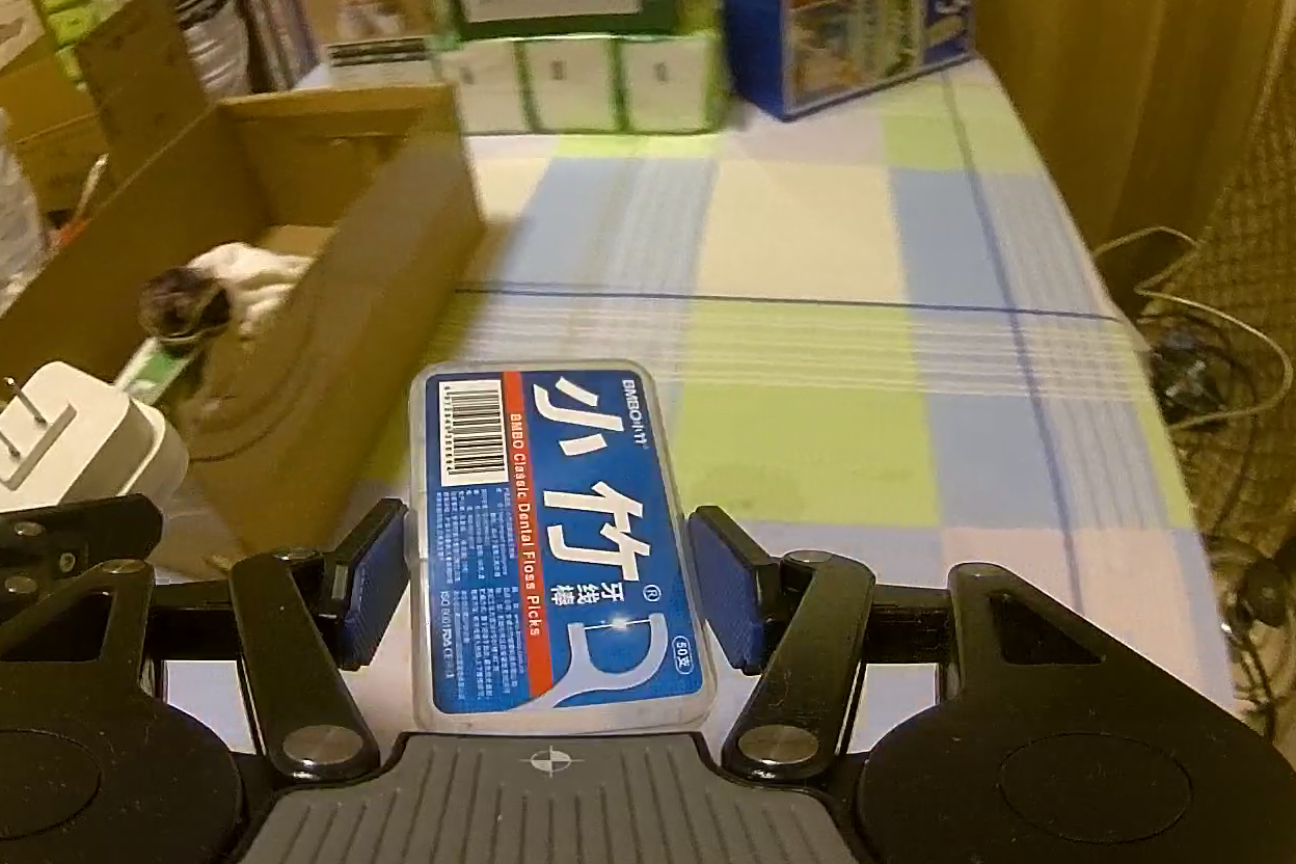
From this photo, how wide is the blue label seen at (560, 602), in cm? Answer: Approximately 4.3 cm.
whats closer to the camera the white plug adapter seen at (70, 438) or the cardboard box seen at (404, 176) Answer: The white plug adapter is in front.
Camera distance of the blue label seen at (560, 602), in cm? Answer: 12.2 cm.
